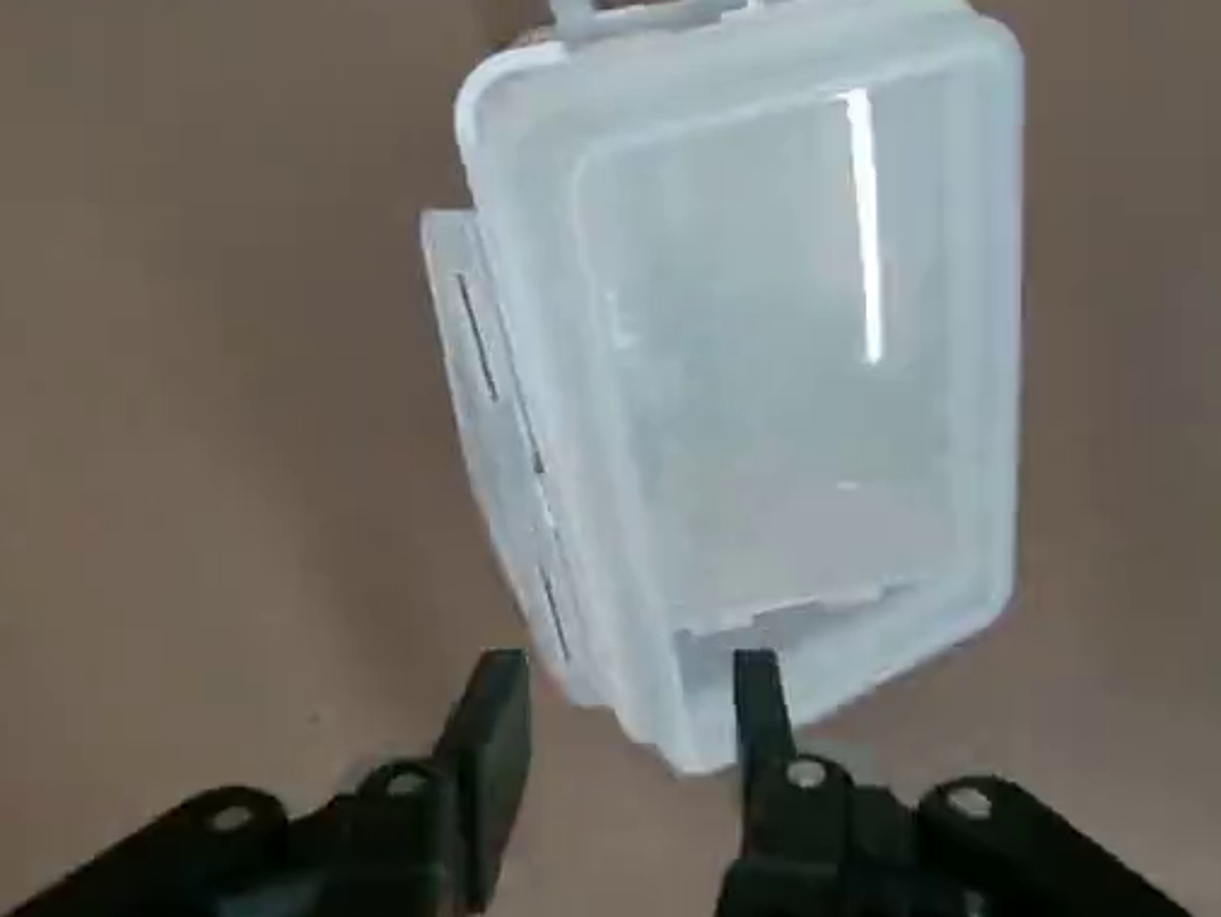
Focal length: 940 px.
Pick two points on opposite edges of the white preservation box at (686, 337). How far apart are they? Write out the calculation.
Real span ~ 23.8 cm
Opposite edges: (443, 335), (1020, 342)
Span in the image = sqrt((1020 - 443)**2 + (342 - 335)**2) = 577 px
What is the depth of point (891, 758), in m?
0.570
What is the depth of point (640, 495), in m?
0.309
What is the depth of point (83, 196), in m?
0.364
